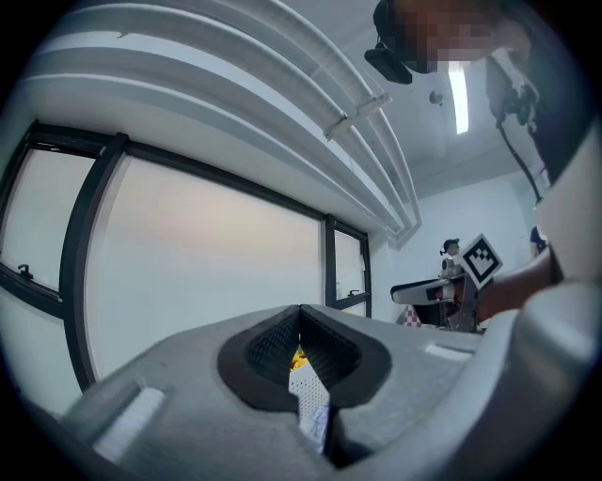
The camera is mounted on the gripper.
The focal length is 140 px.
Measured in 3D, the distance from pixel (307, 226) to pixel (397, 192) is 244 cm.
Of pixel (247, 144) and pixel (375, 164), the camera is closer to pixel (247, 144).
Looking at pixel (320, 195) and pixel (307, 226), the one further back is pixel (307, 226).
